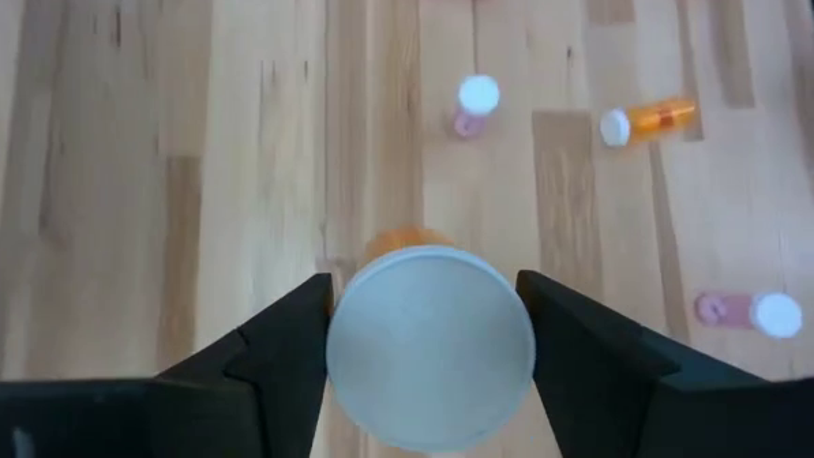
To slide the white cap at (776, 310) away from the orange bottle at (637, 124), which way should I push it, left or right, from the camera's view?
right
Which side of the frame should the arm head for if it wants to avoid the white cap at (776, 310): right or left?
left
